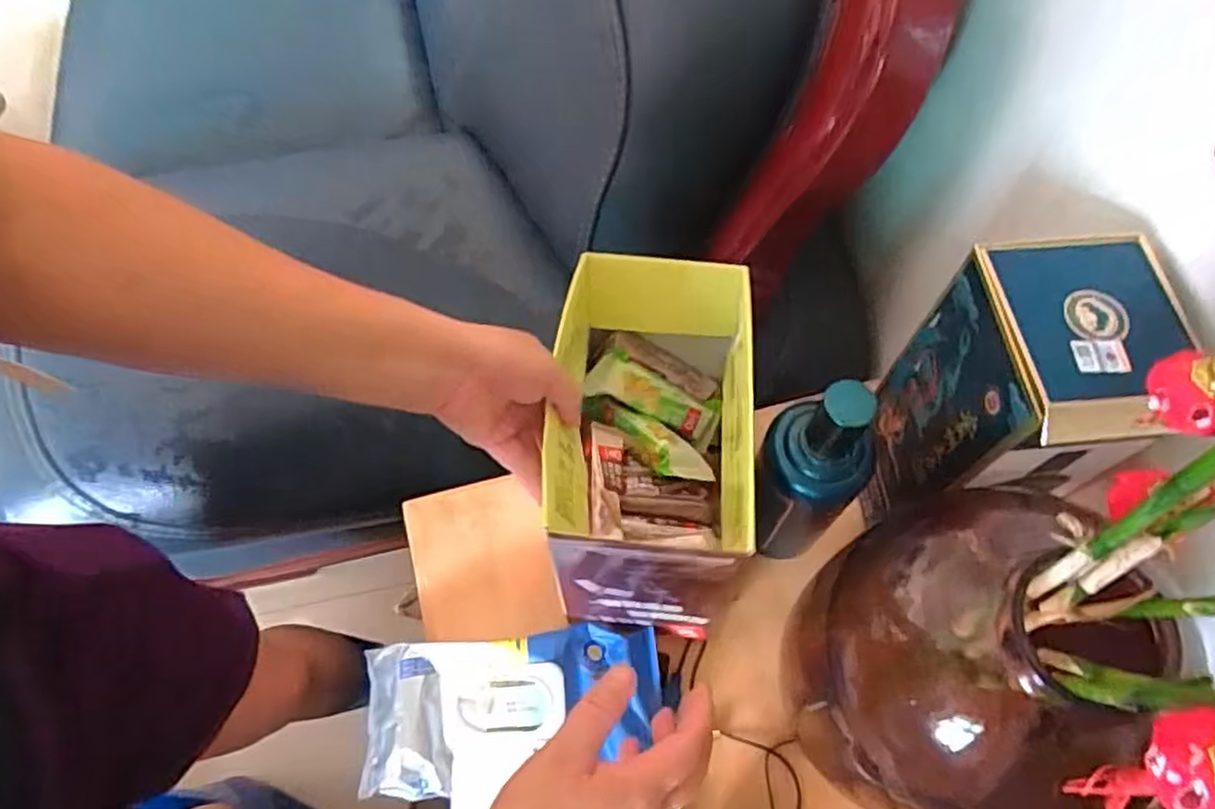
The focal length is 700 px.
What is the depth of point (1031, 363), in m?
0.425
